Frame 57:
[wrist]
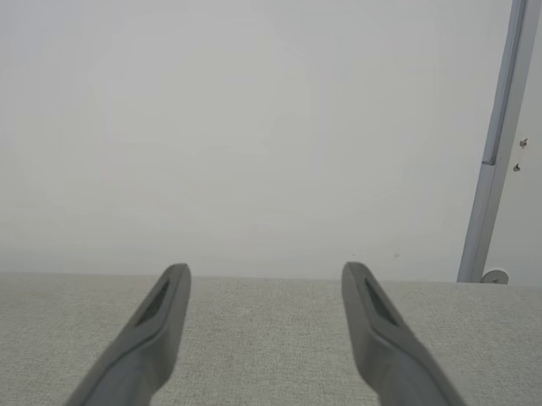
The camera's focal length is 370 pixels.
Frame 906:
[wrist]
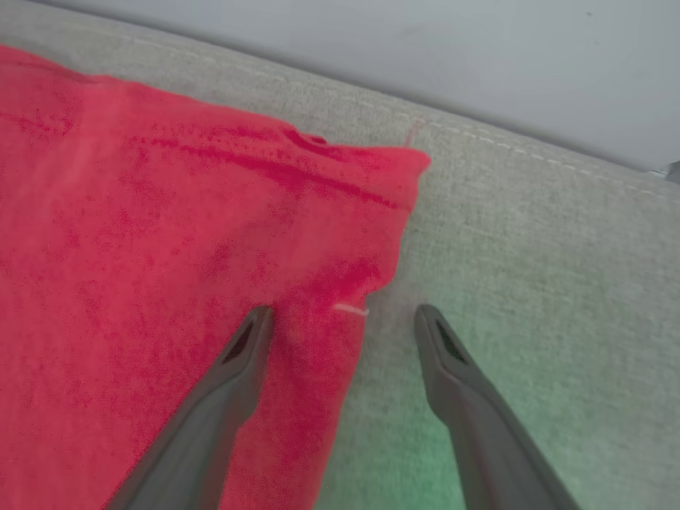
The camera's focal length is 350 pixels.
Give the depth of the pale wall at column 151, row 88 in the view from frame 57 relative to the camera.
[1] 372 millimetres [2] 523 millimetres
2
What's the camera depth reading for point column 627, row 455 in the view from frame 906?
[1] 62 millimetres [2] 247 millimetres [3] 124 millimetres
3
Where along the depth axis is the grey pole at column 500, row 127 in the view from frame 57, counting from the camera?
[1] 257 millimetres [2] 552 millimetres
2
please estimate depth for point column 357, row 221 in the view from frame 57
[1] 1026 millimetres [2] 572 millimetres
2
